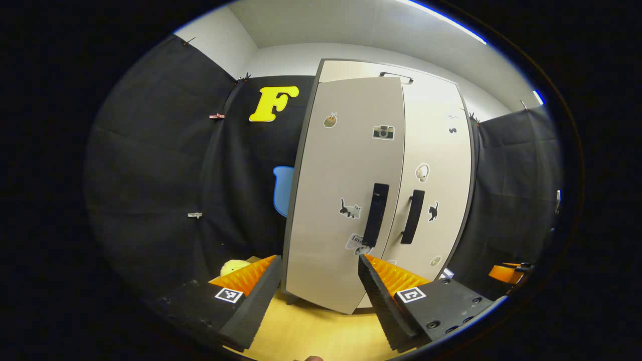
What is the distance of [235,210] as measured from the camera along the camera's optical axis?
0.86 meters

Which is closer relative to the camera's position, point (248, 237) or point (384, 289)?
point (384, 289)

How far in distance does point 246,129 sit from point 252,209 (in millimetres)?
559

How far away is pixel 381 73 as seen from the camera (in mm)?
381

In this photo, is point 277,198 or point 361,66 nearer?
point 361,66

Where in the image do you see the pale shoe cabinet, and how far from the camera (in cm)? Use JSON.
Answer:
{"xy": [351, 67], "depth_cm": 40.9}

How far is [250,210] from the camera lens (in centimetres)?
86.1

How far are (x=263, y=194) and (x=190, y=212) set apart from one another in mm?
510

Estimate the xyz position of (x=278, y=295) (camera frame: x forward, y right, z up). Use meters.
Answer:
(0.514, -0.178, -0.552)

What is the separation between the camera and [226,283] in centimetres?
7.8

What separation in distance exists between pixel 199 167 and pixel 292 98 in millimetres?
763

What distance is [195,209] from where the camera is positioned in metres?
0.77

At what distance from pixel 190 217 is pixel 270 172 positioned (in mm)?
620

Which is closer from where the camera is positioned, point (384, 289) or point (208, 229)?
point (384, 289)

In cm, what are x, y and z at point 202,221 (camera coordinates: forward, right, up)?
(81.9, -76.6, -29.3)

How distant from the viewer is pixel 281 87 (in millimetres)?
883

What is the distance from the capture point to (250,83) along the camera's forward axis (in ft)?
3.00

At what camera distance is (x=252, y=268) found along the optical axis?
10.7 centimetres
